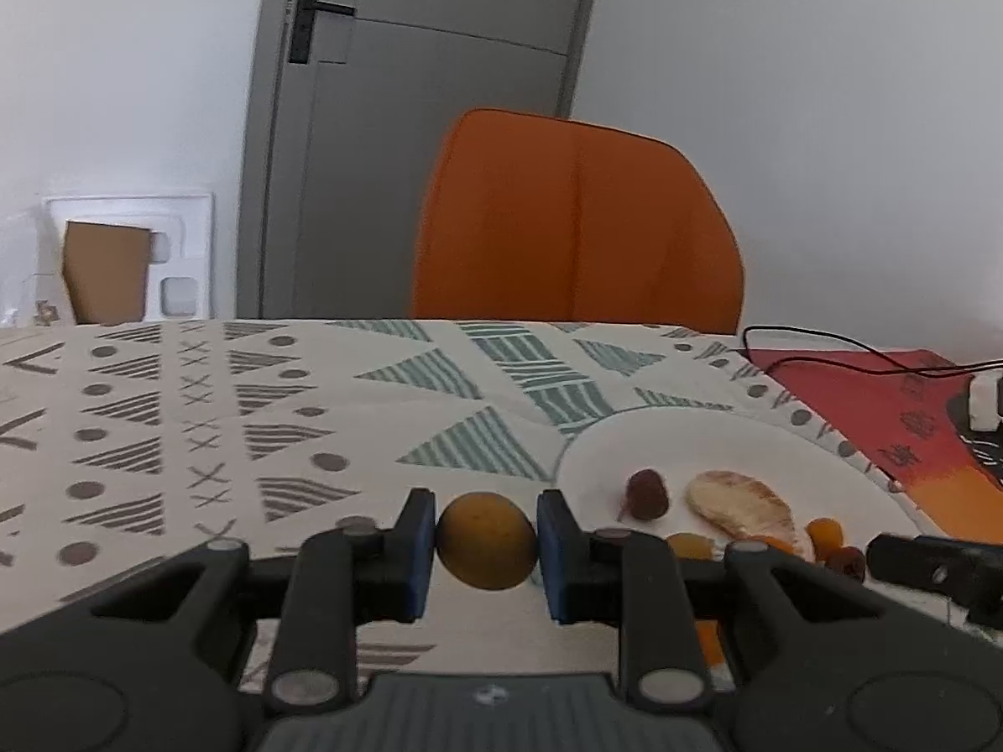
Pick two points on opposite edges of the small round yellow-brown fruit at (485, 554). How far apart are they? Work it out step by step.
True span ≈ 2.1 cm
Opposite edges: (482, 589), (491, 493)
Span in the image = √((491 − 482)² + (589 − 493)²) = 96 px
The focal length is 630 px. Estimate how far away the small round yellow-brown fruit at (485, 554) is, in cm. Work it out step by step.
Depth = focal length × true span / span in the image = 630 × 2.1 / 96 = 13.8 cm
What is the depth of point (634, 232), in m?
0.82
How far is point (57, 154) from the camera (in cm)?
122.6
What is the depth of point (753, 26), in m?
1.04
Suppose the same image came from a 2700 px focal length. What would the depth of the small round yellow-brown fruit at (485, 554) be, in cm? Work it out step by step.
Depth = focal length × true span / span in the image = 2700 × 2.1 / 96 = 59.1 cm
